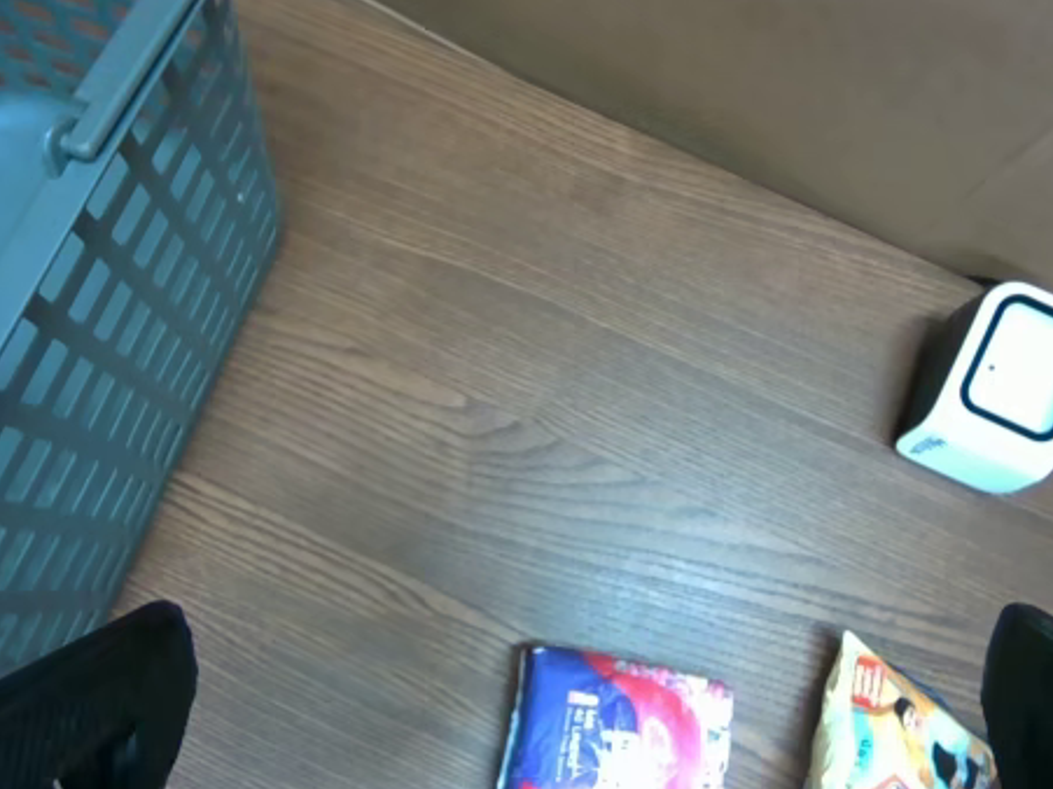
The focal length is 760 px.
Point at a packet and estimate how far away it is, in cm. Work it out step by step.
Location: (617, 729)
Endpoints: (512, 721), (729, 721)
Apparent size = 729 − 512 = 217 px
Actual size ≈ 12.4 cm
Depth = focal length × actual size / apparent size = 760 × 12.4 / 217 = 43.4 cm
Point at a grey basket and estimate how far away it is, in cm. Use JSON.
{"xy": [52, 208], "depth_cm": 24.9}
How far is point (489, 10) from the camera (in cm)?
58.3
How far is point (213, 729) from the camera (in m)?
0.448
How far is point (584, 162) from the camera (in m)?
0.592
